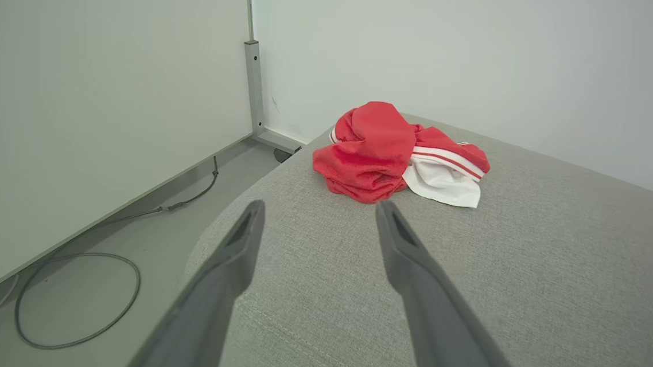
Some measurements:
How far is pixel (196,133) to pixel (251,69), in centimetres? Answer in a sentence.
The actual distance between pixel (196,133) and pixel (251,69) is close to 25.9 centimeters.
How far back from the lens is pixel (372,49), in centimetres? Answer in a sentence.
Measured from the camera, pixel (372,49) is 68.4 centimeters away.
Between pixel (64,14) and pixel (605,253), what's the distance, in centimetres? Answer in a sentence.
The distance from pixel (64,14) to pixel (605,253) is 82.4 centimeters.
Distance from camera to pixel (605,253): does it exceed 15 centimeters? (Y/N)
Y
How far would I have to move to get from pixel (372,49) to pixel (90,7) in a straight line, in centimetres? Answer in a sentence.
The distance of pixel (372,49) from pixel (90,7) is about 57.7 centimeters.
Compute the depth of pixel (251,69) in camera coordinates. In centimetres, please. Answer in a sentence.
Pixel (251,69) lies at roughly 83.8 centimeters from the camera.
